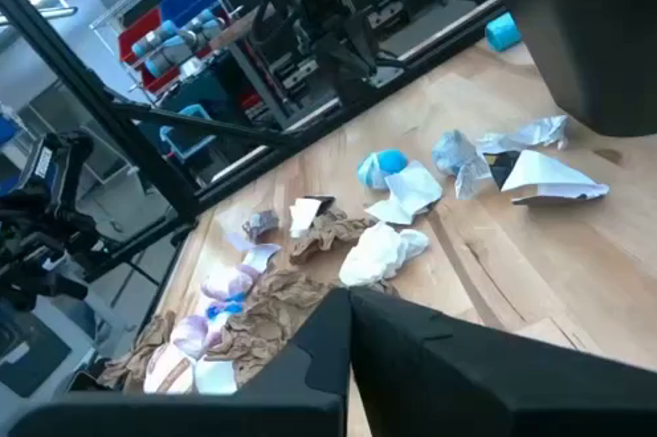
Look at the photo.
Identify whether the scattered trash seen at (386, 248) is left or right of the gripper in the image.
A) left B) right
B) right
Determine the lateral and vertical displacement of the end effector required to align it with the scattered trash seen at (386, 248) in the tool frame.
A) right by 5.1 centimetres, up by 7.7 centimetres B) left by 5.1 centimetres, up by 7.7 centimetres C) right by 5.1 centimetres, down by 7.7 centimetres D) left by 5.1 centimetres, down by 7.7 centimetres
C) right by 5.1 centimetres, down by 7.7 centimetres
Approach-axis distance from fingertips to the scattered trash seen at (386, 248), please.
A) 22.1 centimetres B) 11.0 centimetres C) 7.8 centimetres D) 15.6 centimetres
A) 22.1 centimetres
